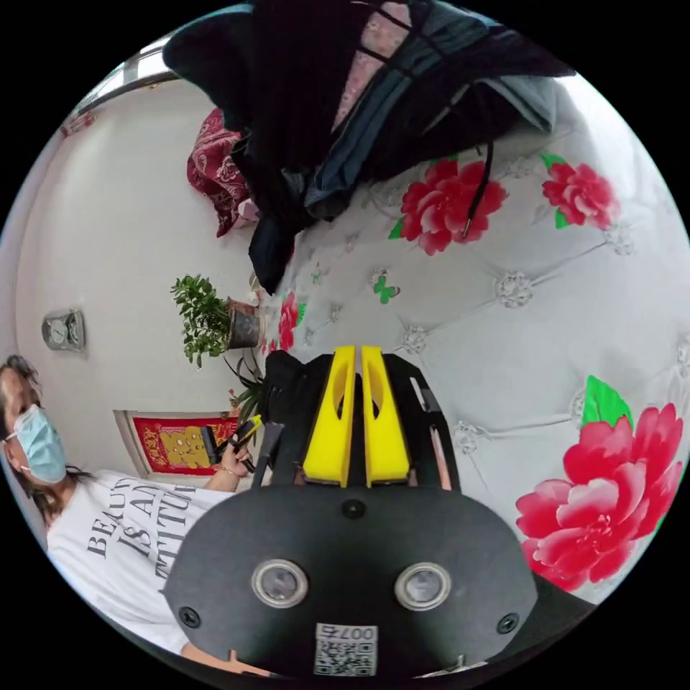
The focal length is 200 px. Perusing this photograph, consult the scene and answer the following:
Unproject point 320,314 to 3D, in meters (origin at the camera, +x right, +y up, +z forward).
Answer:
(-0.063, 0.087, 0.464)

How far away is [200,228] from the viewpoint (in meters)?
0.965

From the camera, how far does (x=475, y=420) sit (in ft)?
0.558

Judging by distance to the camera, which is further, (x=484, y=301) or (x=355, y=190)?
(x=355, y=190)

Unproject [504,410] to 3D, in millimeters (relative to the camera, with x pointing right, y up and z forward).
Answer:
(145, -53, 146)

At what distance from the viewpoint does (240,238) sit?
114.1cm

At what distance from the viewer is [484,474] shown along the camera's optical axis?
0.494 ft

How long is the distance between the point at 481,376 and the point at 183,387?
5.656ft

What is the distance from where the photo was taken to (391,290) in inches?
11.03

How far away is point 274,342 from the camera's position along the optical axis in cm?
80.1

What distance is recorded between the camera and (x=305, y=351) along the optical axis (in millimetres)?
520

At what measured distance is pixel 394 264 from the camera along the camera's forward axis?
27.5 centimetres

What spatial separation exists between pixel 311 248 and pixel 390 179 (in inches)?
12.60

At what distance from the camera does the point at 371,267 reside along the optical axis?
31.8 centimetres

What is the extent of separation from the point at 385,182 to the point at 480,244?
238mm

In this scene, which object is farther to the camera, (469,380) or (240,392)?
(240,392)

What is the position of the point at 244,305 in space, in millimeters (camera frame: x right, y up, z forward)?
(-647, 292, 1147)

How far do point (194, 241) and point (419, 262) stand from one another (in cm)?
145.4

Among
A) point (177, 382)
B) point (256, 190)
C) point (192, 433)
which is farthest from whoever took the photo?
point (192, 433)

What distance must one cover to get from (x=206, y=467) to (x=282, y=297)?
2076 millimetres

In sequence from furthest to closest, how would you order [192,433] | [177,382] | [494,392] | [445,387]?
[192,433] > [177,382] > [445,387] > [494,392]

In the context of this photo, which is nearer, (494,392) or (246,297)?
(494,392)

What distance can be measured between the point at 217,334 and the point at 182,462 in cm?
172.2
